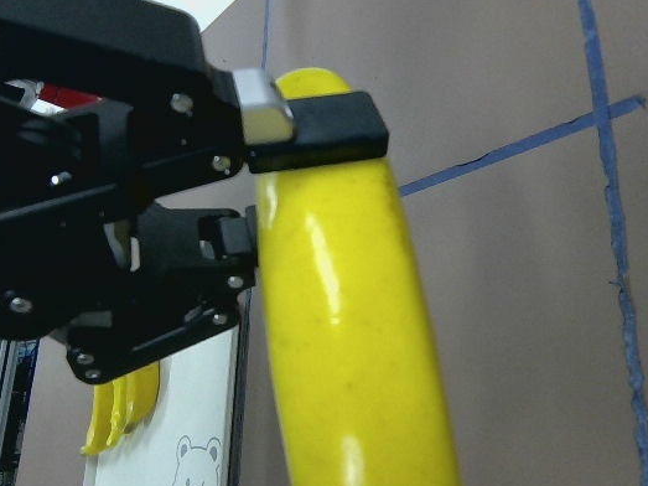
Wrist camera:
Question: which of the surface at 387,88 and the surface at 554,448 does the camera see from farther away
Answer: The surface at 387,88

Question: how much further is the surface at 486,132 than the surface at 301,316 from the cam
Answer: About 276 mm

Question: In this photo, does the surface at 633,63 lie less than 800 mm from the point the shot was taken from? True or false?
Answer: True

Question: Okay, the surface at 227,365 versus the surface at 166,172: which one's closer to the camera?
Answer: The surface at 166,172

